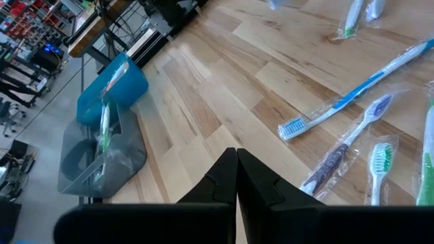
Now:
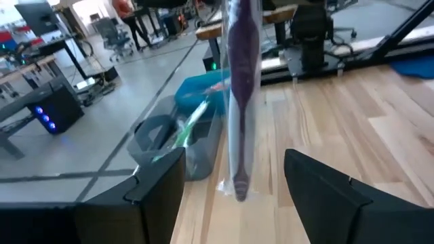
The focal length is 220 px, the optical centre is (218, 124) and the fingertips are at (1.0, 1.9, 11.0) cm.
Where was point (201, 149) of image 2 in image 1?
[122, 143]
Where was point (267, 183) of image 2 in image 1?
[189, 129]
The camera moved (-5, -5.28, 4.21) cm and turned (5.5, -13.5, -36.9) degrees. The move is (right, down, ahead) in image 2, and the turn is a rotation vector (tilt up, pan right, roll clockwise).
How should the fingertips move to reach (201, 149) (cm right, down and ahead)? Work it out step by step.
In image 1: (122, 143)
Lens distortion: small
Without the rotation = (122, 143) rotated by (-5.5, 13.5, 36.9) degrees = (177, 119)
Disparity in y = 119 − 149 = -30 px
Pixels from centre = 119 − 124 = -5 px
Depth = (focal length × move down − pixels from centre × move ahead) ÷ disparity = (220 × (-5.28) − (-5) × 4.21) ÷ (-30) = (-1161.6 − (-21.05)) ÷ (-30) = -1140.55 ÷ (-30) = 38.0 cm
Right of the camera = (x − centre x) × depth ÷ focal length = (201 − 218) × 38.0 ÷ 220 = -2.9 cm
Down from the camera = (y − centre y) × depth ÷ focal length = (149 − 124) × 38.0 ÷ 220 = 4.3 cm
Offset = (right, down, depth) − fingertips = (-2.9, 4.3, 38.0) − (1.0, 1.9, 11.0) = (-3.9, 2.4, 27.0) cm
Between the fingers? no
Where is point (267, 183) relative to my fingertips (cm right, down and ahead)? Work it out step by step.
In image 1: (189, 129)
Lens distortion: small
Without the rotation = (189, 129) rotated by (-5.5, 13.5, 36.9) degrees = (234, 147)
Disparity in y = 147 − 183 = -36 px
Pixels from centre = 147 − 124 = 23 px
Depth = (focal length × move down − pixels from centre × move ahead) ÷ disparity = (220 × (-5.28) − 23 × 4.21) ÷ (-36) = (-1161.6 − 96.83) ÷ (-36) = -1258.43 ÷ (-36) = 35.0 cm
Right of the camera = (x − centre x) × depth ÷ focal length = (267 − 218) × 35.0 ÷ 220 = 7.8 cm
Down from the camera = (y − centre y) × depth ÷ focal length = (183 − 124) × 35.0 ÷ 220 = 9.4 cm
Offset = (right, down, depth) − fingertips = (7.8, 9.4, 35.0) − (1.0, 1.9, 11.0) = (6.8, 7.5, 24.0) cm
Between the fingers? no
